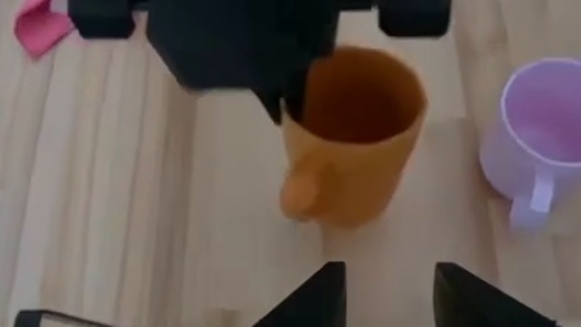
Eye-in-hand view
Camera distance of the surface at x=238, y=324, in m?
Roughly 0.379 m
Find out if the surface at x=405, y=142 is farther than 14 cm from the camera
Yes
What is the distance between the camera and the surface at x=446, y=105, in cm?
Roughly 43.8 cm
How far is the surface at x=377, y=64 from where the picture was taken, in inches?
Roughly 11.9 in
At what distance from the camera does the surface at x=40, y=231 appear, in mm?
Roughly 438 mm
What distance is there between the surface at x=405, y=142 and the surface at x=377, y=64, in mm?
Roughly 57 mm
